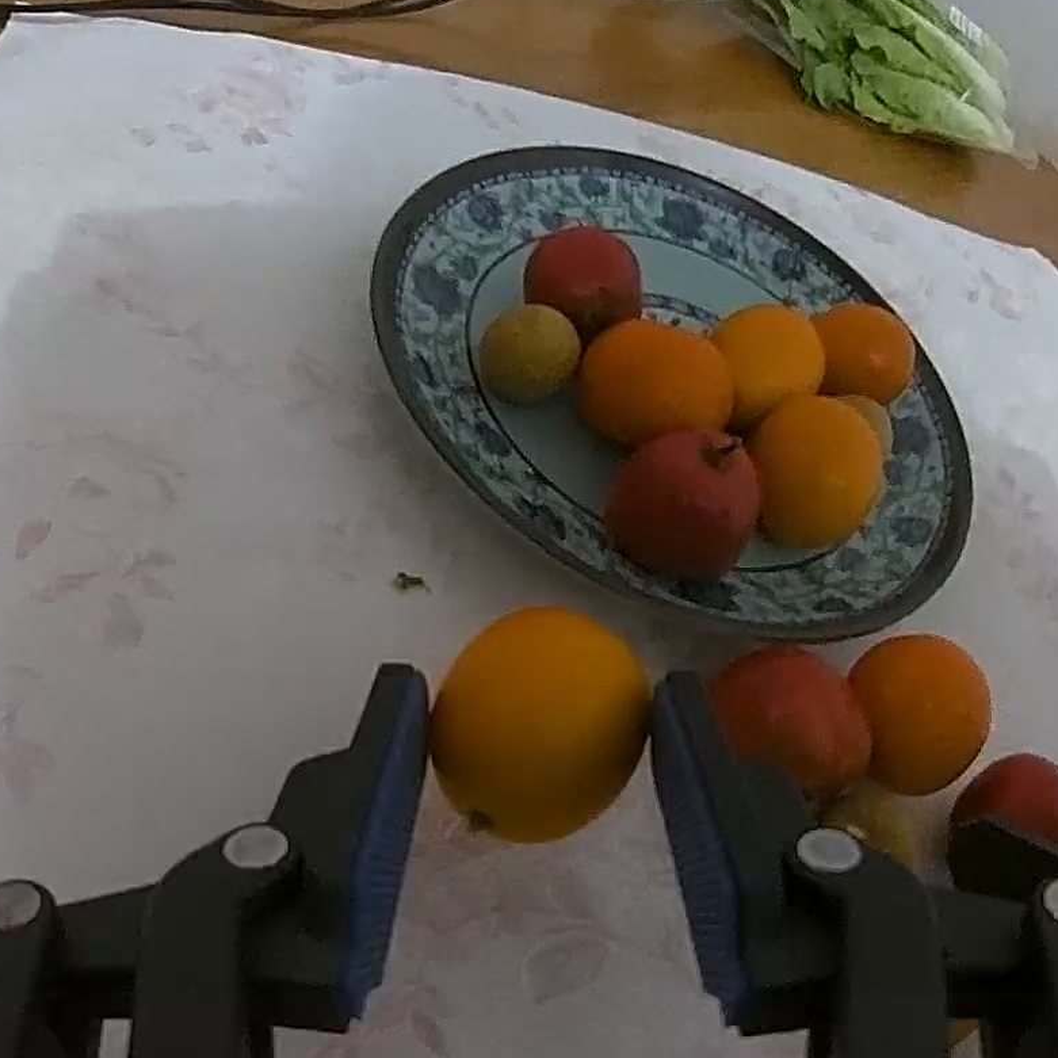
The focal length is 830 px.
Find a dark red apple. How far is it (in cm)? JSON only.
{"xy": [683, 508], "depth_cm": 16.3}
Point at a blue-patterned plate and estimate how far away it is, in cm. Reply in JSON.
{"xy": [713, 251], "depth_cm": 26.4}
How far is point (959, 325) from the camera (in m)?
0.304
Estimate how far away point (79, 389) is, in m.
0.168
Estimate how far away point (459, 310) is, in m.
0.209
